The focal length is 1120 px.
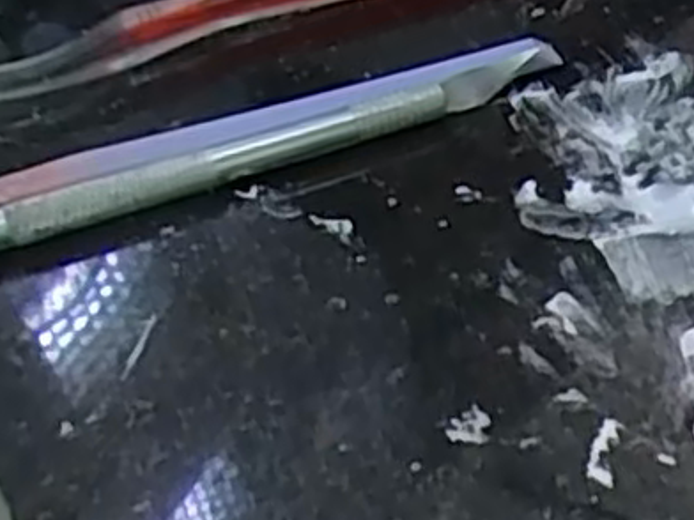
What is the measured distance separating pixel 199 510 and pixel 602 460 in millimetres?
60

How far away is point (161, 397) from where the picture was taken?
0.609 feet

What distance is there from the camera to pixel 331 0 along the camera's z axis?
10.41 inches

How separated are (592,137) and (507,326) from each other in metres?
0.05

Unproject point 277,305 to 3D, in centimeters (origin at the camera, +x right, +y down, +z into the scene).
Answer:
(-1.2, 0.8, 19.8)

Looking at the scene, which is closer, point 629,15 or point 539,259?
point 539,259

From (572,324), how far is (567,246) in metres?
0.02

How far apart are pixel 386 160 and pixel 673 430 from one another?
82mm

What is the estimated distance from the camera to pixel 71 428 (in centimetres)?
18.3

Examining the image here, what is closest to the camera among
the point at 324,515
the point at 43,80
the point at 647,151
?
the point at 324,515

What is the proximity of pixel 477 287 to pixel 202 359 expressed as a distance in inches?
1.90

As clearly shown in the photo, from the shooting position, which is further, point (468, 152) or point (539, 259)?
point (468, 152)

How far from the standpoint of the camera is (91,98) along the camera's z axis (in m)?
0.25

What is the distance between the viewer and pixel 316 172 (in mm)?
223

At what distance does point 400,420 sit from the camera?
0.579ft

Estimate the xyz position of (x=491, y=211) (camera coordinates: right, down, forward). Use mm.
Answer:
(27, -9, 209)

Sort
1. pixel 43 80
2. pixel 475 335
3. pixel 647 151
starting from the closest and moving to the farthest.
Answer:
pixel 475 335 < pixel 647 151 < pixel 43 80

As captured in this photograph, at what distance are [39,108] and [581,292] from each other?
0.13 meters

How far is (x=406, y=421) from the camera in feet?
0.58

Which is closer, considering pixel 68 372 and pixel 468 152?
pixel 68 372

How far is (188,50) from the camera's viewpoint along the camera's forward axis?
25.8cm

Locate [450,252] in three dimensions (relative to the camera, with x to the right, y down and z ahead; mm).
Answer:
(19, -1, 203)

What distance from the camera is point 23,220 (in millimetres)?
213
